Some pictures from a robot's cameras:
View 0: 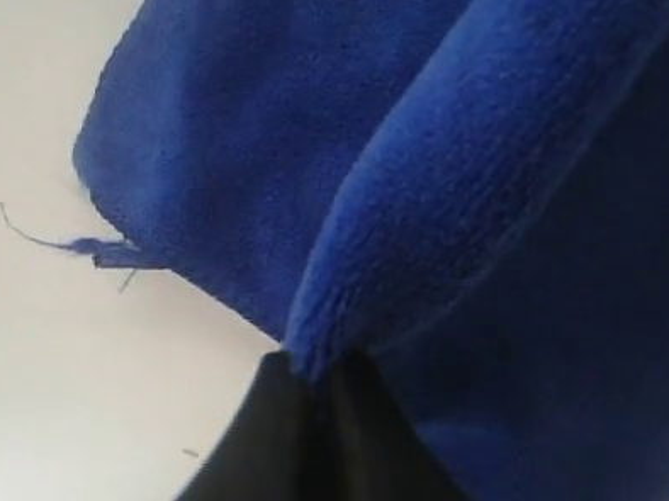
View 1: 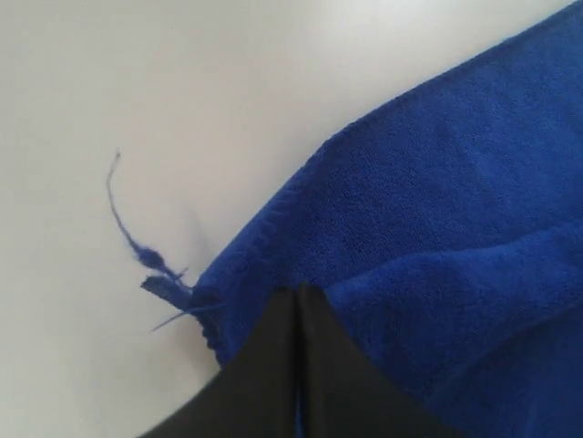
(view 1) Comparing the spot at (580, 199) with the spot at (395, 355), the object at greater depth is the spot at (580, 199).
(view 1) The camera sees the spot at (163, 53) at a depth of 17.9 cm.
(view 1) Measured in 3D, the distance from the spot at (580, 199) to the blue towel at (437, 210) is 6.7 cm.
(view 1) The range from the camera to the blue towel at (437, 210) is 18.2 cm.
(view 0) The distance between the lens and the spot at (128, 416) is 26.9 cm.
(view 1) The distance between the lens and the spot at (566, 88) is 20.8 cm.
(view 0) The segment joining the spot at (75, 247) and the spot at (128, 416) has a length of 5.8 cm.
